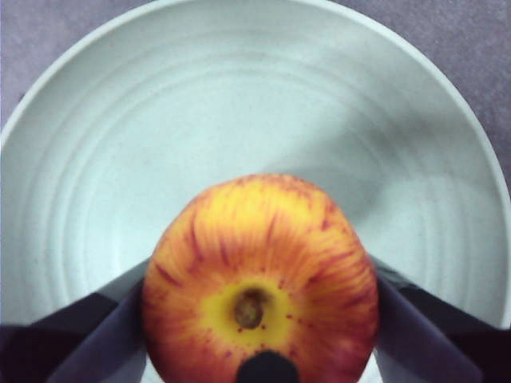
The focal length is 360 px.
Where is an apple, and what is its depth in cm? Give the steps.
Position in the image: (260, 270)
Edge pixels: (145, 278), (375, 278)
Apparent size = 375 − 145 = 230 px
True size ≈ 6.0 cm
Distance = focal length × true size ÷ apparent size = 360 × 6.0 ÷ 230 = 9.4 cm
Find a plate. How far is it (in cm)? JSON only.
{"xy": [160, 120], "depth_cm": 15.9}
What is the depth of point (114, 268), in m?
0.158
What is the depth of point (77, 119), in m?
0.152
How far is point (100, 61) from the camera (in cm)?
14.4
